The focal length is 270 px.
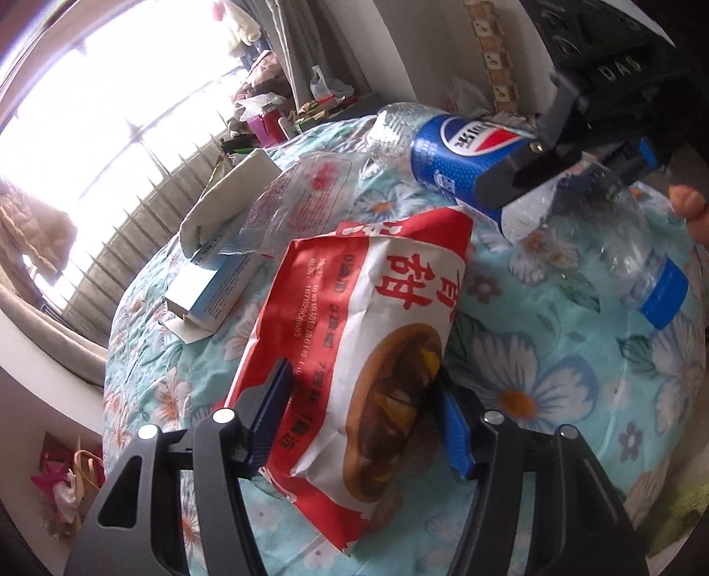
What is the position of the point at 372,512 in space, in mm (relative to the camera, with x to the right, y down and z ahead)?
(7, 84, 83)

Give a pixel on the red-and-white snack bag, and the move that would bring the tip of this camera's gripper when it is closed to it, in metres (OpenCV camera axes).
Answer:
(368,355), offset (0.005, -0.015, -0.034)

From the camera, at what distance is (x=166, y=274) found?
0.314 metres

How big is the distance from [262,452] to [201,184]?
7.660ft

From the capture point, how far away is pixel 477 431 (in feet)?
0.234

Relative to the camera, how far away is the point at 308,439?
94mm

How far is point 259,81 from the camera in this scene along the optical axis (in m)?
1.151

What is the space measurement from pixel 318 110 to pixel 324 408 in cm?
126.6

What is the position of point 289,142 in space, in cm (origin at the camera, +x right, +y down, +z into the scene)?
(-12.0, -28.7, 43.2)

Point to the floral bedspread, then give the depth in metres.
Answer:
(554, 355), 0.096 metres

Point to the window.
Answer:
(111, 102)

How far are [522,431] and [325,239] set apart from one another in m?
0.115

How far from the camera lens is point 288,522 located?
0.301ft

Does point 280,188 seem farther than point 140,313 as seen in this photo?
No

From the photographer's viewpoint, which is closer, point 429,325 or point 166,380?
point 429,325

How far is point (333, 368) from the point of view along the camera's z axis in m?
0.101

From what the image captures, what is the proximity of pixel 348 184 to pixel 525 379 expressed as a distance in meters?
0.210

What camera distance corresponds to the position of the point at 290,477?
0.293 ft

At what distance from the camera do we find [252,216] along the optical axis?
0.714ft

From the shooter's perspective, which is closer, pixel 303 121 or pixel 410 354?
pixel 410 354
